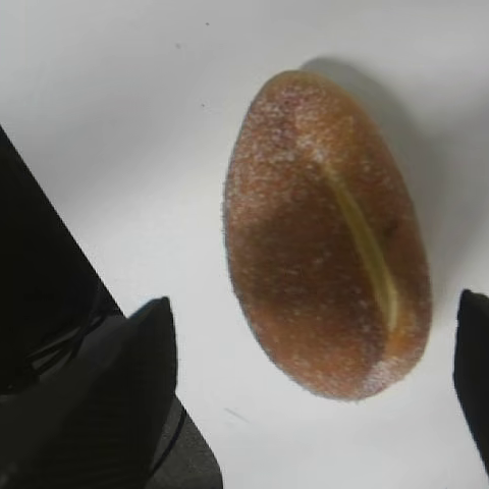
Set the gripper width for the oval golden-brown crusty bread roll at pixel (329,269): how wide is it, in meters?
around 0.059 meters
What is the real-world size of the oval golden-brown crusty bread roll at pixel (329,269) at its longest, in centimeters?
around 10.2 centimeters
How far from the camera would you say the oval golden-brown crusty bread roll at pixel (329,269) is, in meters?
around 0.138 meters
